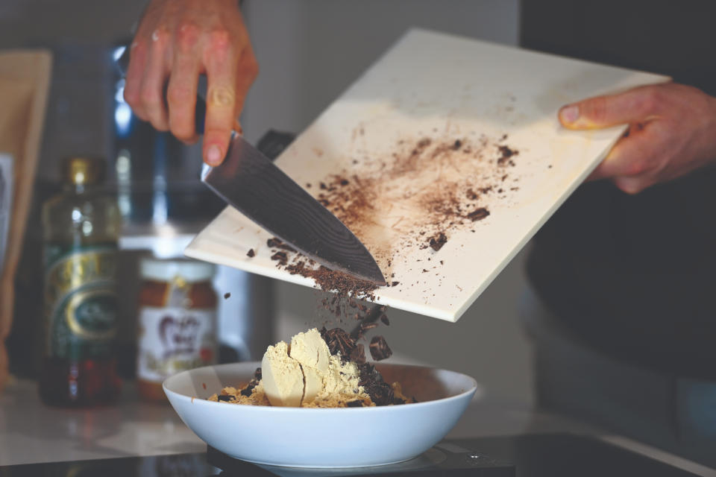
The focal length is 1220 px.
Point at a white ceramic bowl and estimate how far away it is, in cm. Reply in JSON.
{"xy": [321, 422], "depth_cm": 79.4}
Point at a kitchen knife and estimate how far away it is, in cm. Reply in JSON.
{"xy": [283, 205], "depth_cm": 91.4}
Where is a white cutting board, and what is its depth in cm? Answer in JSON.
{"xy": [442, 115], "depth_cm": 102.8}
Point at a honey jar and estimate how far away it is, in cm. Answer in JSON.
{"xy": [174, 322], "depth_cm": 110.5}
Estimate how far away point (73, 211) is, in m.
1.103
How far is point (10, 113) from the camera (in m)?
1.175
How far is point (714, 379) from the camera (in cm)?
117.0
